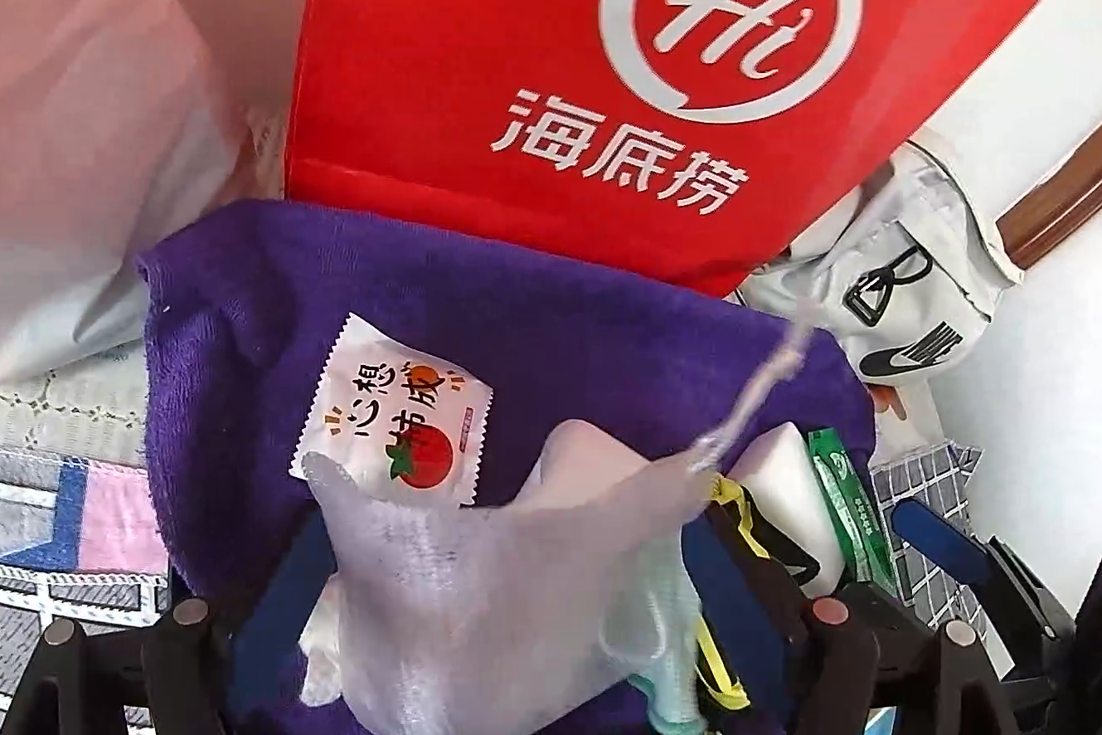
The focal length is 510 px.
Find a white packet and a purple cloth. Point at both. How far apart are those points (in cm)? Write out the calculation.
White packet: at (395, 414), depth ≈ 17.3 cm
Purple cloth: at (253, 294), depth ≈ 15.0 cm
Gap across the image ≈ 6.0 cm
Depth gap = 17.3 - 15.0 = 2.3 cm
Straight-line distance = √(gap across the image² + depth gap²) = √(6.0² + 2.3²) = 6.4 cm
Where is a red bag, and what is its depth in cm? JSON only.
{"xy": [622, 31], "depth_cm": 11.6}
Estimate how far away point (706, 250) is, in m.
0.21
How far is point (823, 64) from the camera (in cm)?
11.9
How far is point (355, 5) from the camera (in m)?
0.10
